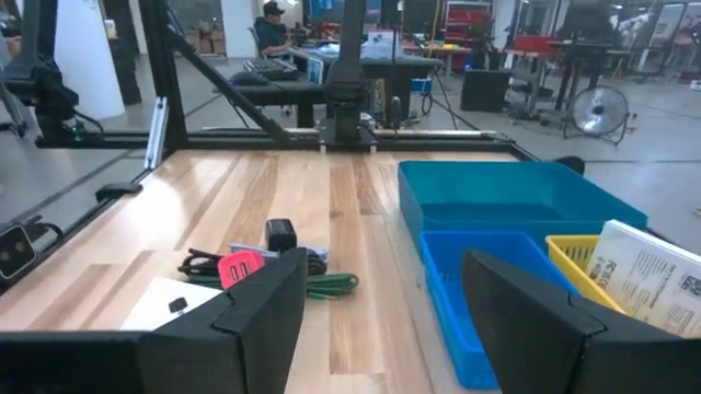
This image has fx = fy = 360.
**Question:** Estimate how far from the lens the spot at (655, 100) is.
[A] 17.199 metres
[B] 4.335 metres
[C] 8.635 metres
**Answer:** B

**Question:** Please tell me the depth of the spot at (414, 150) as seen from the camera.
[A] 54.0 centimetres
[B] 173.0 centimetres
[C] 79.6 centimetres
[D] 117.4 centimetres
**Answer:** C

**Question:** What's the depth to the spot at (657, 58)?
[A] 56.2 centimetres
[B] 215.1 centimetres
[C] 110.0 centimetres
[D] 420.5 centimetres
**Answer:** D

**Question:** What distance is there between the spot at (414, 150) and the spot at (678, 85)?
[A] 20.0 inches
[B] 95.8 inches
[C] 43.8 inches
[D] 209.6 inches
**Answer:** D

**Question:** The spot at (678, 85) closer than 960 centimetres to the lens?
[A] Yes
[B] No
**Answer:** A

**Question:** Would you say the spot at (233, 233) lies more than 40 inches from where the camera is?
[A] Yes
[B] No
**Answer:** B

